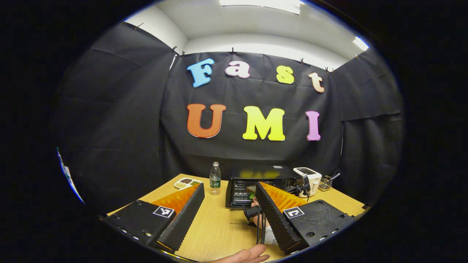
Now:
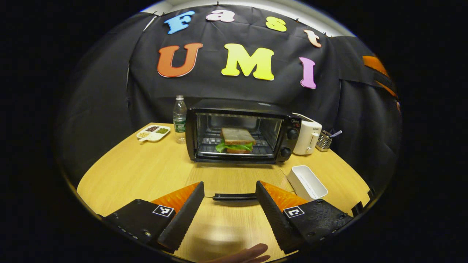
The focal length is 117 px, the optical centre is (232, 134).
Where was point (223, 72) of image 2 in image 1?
[244, 136]
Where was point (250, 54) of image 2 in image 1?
[265, 117]
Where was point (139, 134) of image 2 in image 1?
[176, 184]
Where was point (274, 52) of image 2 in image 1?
[284, 111]
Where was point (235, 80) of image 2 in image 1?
[254, 143]
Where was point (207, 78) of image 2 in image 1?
[230, 141]
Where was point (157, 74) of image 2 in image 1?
[187, 132]
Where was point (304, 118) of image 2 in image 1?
[308, 171]
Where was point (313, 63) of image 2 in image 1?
[317, 114]
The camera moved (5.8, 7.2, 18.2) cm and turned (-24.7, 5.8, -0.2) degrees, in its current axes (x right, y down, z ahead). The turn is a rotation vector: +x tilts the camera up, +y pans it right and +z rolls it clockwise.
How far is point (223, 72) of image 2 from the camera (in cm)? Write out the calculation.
Match in image 1: (244, 136)
Lens distortion: too large to triangulate
Estimated depth ≈ 60.1 cm
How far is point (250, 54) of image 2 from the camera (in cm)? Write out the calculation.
Match in image 1: (265, 117)
Lens distortion: too large to triangulate
Estimated depth ≈ 57.9 cm
